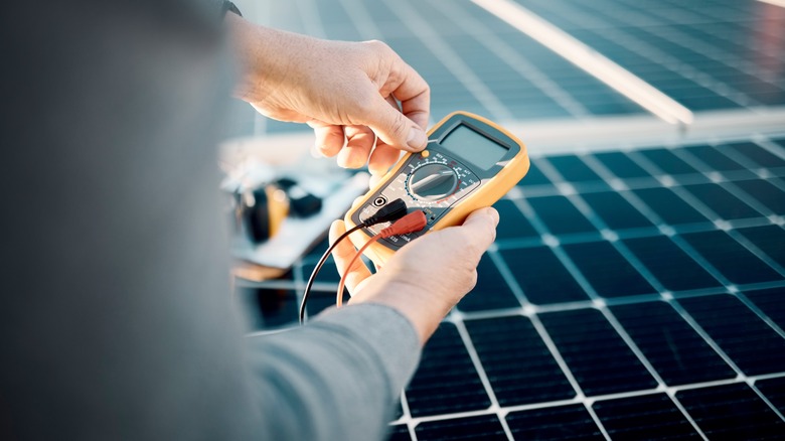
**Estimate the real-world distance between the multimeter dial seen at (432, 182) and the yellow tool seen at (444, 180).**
approx. 0.9 cm

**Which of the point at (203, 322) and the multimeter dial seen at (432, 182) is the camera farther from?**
the multimeter dial seen at (432, 182)

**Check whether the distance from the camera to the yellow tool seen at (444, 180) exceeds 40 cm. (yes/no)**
yes

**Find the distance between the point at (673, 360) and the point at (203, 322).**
approx. 37.6 cm

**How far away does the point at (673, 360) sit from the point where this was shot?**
approx. 60.9 cm

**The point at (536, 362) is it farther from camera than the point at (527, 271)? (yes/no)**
no

